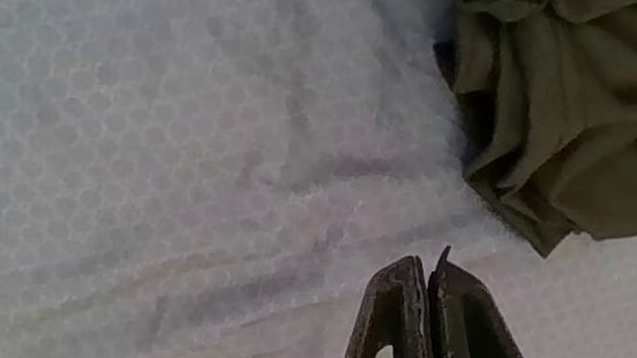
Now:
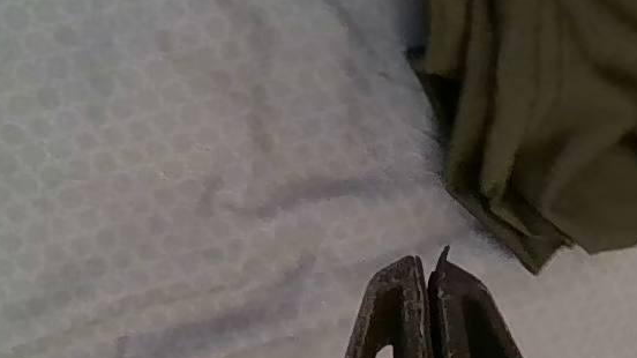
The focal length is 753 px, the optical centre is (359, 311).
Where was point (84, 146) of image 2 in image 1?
[138, 120]
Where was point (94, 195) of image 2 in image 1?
[144, 166]
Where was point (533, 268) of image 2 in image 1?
[542, 251]
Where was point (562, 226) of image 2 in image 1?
[570, 216]
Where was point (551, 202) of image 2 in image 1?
[559, 194]
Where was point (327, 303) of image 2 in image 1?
[351, 274]
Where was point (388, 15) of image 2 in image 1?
[420, 9]
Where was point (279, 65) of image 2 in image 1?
[318, 52]
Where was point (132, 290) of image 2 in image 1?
[174, 254]
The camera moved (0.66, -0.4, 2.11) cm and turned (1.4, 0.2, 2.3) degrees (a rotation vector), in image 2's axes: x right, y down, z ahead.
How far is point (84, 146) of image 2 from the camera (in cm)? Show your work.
Match in image 1: (138, 120)
Lens distortion: small
Without the rotation = (138, 120) rotated by (-1.4, -0.2, -2.3) degrees = (129, 148)
Shift in x = 129 - 84 = 45 px
Pixels from centre = 129 - 359 = -230 px
Depth = (focal length * move right - pixels from centre * move ahead) / shift = (753 * 0.66 - (-230) * 2.11) / 45 = (496.98 - (-485.3)) / 45 = 982.28 / 45 = 21.8 cm
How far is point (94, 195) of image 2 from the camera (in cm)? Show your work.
Match in image 1: (144, 166)
Lens distortion: small
Without the rotation = (144, 166) rotated by (-1.4, -0.2, -2.3) degrees = (137, 194)
Shift in x = 137 - 94 = 43 px
Pixels from centre = 137 - 359 = -222 px
Depth = (focal length * move right - pixels from centre * move ahead) / shift = (753 * 0.66 - (-222) * 2.11) / 43 = (496.98 - (-468.42)) / 43 = 965.4 / 43 = 22.5 cm
